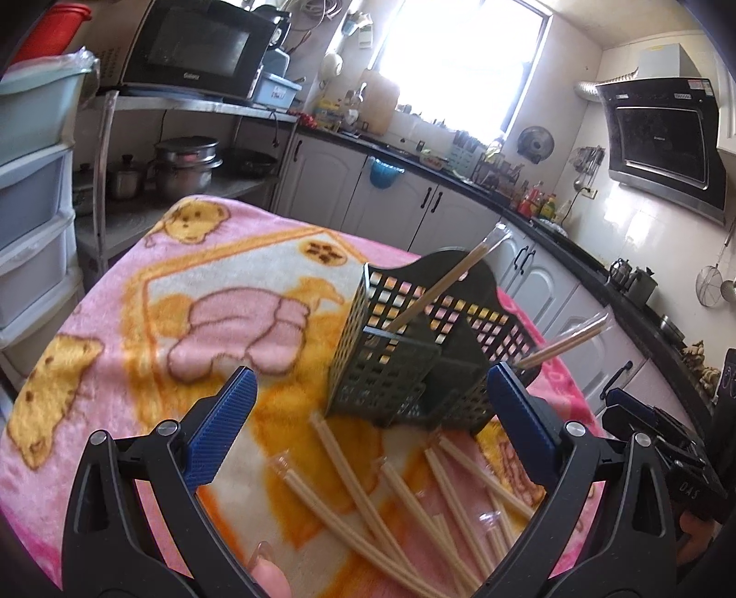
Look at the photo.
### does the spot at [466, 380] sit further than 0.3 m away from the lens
No

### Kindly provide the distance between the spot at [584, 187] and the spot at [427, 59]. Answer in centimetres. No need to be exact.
Around 146 cm

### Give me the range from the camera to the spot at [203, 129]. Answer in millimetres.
Around 1050 mm

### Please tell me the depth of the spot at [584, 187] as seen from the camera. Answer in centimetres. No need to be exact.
Around 140 cm

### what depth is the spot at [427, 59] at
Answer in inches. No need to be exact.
Around 61 in

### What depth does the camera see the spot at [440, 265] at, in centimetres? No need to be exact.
Around 24 cm

